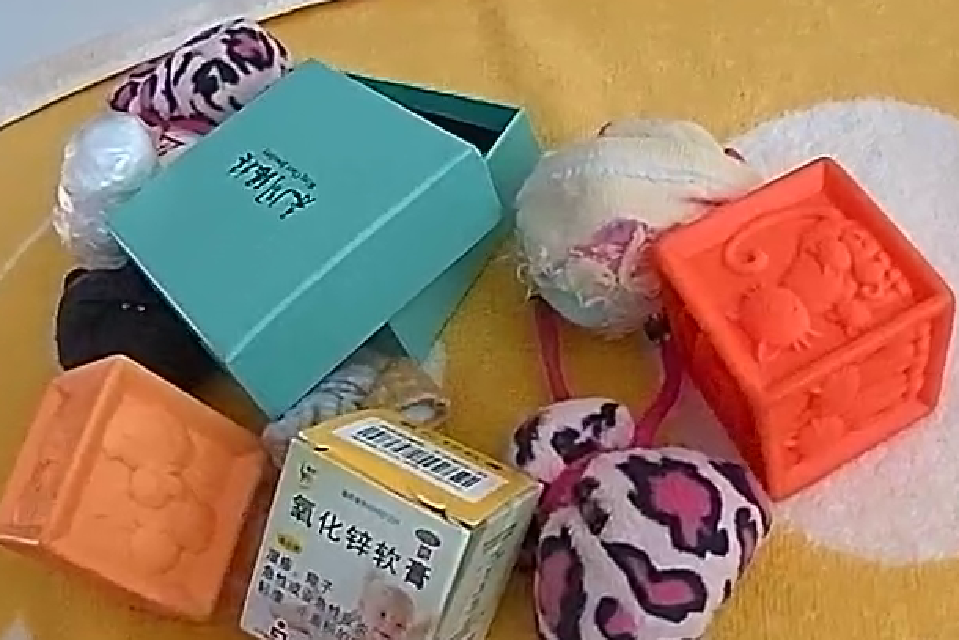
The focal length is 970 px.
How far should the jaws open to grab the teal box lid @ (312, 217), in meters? 0.084 m.
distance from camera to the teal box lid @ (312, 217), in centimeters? 24.2 cm.
